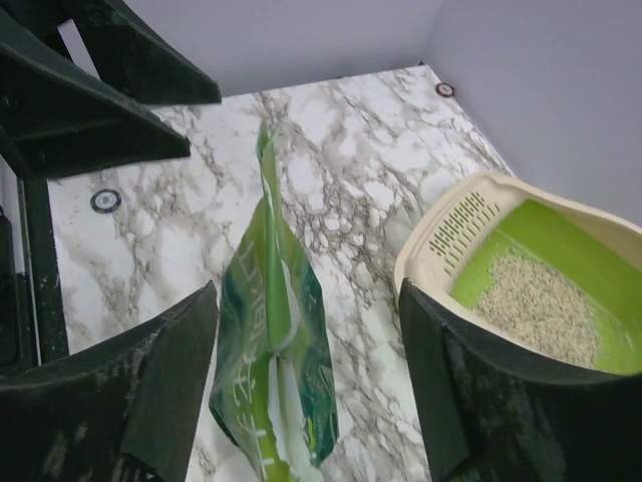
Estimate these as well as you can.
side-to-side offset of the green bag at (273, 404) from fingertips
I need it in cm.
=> 2.5 cm to the left
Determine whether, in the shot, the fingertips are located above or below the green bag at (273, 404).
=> above
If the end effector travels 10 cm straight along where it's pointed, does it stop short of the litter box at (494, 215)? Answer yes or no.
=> yes
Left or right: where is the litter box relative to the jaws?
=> right
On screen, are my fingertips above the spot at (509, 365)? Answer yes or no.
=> yes
